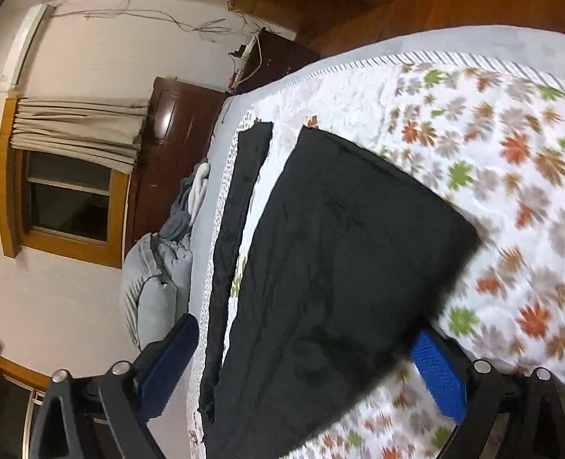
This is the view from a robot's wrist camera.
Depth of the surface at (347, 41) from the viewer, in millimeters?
Approximately 1214 mm.
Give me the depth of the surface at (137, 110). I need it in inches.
Approximately 61.7 in.
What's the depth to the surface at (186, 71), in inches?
Approximately 64.1 in.
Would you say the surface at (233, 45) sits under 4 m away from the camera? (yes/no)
Yes.
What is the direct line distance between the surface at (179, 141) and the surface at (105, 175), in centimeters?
Approximately 82.4 cm.
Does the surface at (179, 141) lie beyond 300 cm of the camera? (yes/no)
No.
